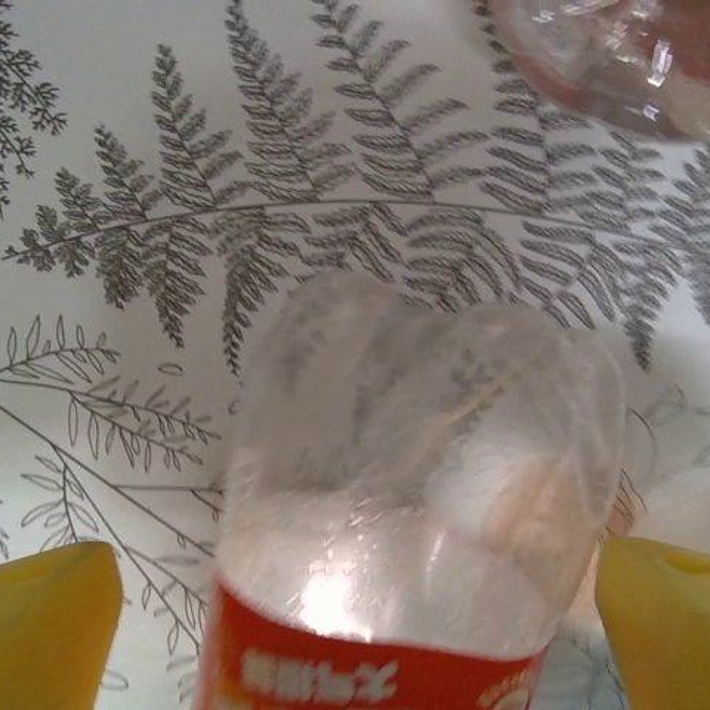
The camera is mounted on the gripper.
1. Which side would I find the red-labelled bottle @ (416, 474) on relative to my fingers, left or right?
Right for the red-labelled bottle @ (416, 474).
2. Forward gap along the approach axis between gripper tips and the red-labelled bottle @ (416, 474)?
I'd say 0.03 m.
